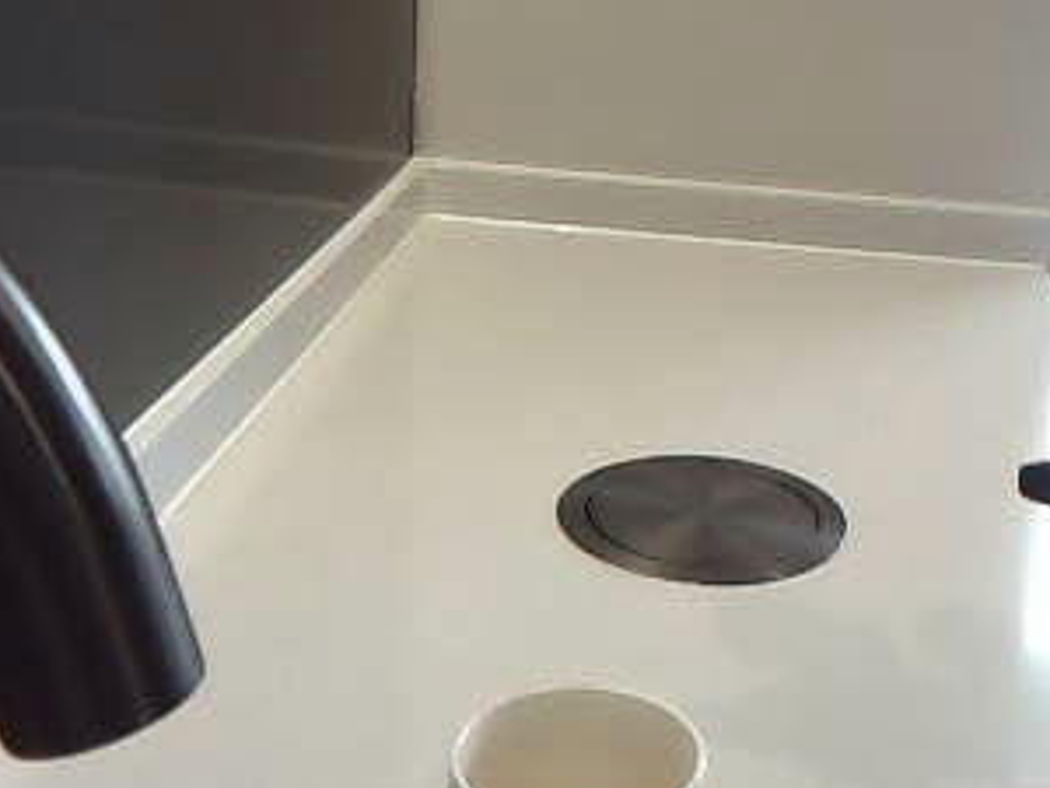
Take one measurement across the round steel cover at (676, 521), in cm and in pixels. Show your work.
Physical span ≈ 16.3 cm
Edge pixels: (558, 521), (845, 521)
Span in the image = 845 - 558 = 287 px
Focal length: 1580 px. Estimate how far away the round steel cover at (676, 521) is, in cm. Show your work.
Distance = focal length * physical span / span in the image = 1580 * 16.3 / 287 = 89.7 cm
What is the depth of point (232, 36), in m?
0.925
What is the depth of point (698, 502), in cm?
91.3
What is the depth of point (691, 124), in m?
1.376
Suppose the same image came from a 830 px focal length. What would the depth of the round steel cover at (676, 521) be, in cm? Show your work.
Distance = focal length * physical span / span in the image = 830 * 16.3 / 287 = 47.1 cm
